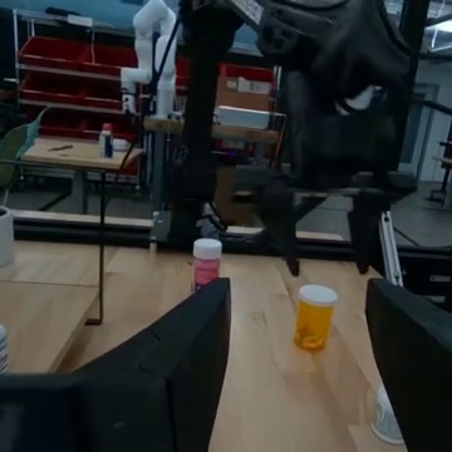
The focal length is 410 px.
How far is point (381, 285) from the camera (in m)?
0.099
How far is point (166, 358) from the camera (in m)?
0.064
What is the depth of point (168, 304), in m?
0.551
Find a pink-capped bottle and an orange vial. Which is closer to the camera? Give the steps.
Pink-capped bottle: pixel (206, 245), depth ≈ 56.0 cm
Orange vial: pixel (318, 296), depth ≈ 47.1 cm
Comparison: 47.1 < 56.0
Closer to the camera: orange vial
